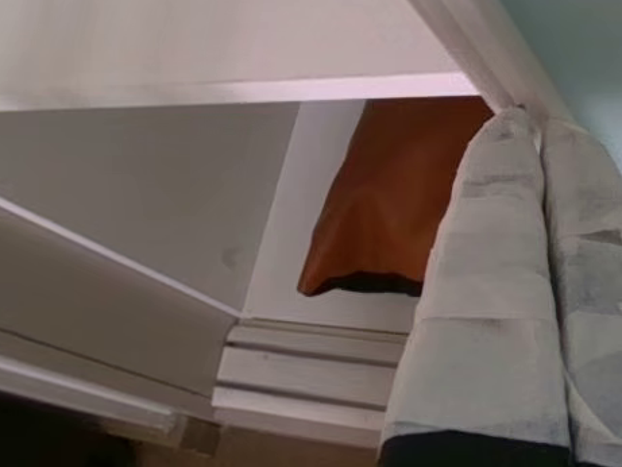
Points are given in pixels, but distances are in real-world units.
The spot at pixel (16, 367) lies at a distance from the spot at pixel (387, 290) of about 0.327 metres.
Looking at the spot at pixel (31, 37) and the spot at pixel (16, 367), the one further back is the spot at pixel (16, 367).
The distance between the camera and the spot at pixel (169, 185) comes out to 0.874 metres.
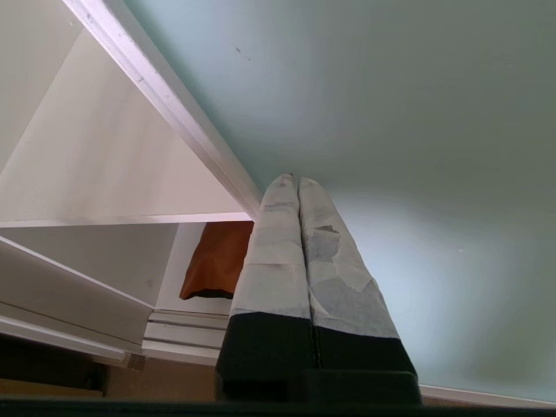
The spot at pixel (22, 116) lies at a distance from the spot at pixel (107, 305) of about 0.423 metres.
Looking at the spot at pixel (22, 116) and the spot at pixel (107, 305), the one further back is the spot at pixel (107, 305).
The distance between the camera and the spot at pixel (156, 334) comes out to 0.895 metres.
